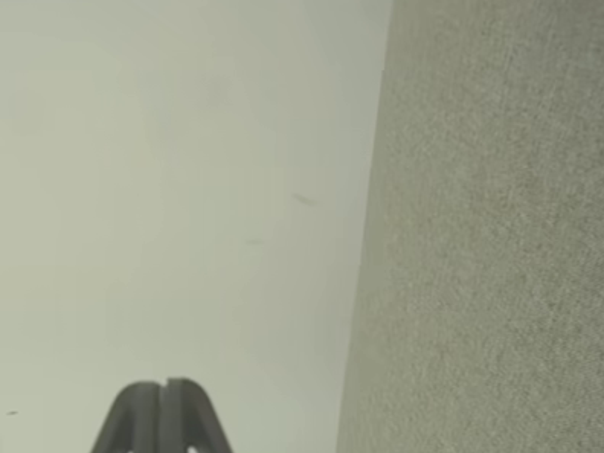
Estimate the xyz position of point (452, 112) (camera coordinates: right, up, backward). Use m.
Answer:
(0.062, 0.046, -0.345)

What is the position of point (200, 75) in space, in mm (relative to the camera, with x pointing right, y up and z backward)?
(-68, 98, -515)

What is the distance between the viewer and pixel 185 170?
0.521 meters

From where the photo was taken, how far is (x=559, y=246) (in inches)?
9.78

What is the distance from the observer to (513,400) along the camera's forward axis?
0.265 meters

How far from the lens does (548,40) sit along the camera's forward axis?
26.7 centimetres

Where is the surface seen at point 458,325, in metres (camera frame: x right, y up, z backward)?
(0.064, -0.041, -0.317)

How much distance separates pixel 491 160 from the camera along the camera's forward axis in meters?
0.300

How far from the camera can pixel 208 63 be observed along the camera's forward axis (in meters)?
0.516

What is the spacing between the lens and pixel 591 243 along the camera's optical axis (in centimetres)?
23.1

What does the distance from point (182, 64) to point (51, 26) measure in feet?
0.282

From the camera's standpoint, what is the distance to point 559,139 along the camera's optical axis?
0.254m

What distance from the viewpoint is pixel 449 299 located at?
0.328 m
